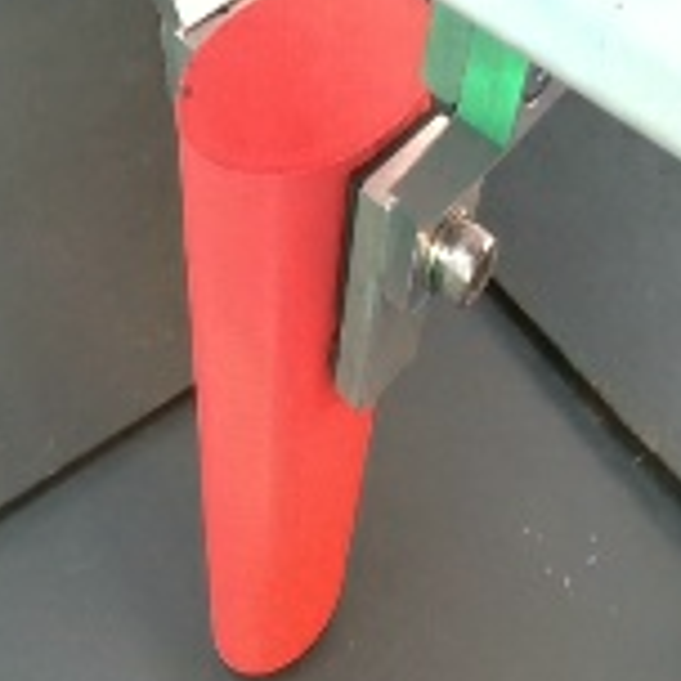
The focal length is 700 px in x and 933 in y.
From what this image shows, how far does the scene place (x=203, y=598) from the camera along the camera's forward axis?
0.244 metres

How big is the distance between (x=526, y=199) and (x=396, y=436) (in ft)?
0.335

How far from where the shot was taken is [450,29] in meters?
0.120

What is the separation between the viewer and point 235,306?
5.74 inches

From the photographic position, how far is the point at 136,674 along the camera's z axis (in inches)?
8.91

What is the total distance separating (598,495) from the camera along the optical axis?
284mm

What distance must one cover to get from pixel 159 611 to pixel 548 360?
7.25 inches

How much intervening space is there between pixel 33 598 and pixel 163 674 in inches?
2.10

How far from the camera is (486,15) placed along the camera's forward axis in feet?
0.277

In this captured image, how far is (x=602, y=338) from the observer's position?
11.83 inches

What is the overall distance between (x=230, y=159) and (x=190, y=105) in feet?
0.044

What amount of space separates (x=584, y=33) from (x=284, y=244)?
0.069 meters

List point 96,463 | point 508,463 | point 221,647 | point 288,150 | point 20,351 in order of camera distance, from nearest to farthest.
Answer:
1. point 288,150
2. point 221,647
3. point 20,351
4. point 96,463
5. point 508,463

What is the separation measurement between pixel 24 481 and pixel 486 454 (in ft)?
0.591

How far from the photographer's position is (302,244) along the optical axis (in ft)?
0.450

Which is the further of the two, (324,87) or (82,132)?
(82,132)

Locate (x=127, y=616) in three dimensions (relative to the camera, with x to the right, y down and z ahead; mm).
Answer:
(-75, 73, 237)

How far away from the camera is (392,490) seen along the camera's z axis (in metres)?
0.275

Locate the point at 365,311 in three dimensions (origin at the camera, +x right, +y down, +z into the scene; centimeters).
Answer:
(0.4, -0.4, 13.7)

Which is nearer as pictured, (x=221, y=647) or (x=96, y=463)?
(x=221, y=647)

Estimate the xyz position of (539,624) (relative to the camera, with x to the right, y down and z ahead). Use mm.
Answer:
(70, 76, 252)

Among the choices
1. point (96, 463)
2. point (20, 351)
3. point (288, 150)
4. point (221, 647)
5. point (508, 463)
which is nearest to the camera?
point (288, 150)

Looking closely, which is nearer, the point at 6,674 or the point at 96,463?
the point at 6,674
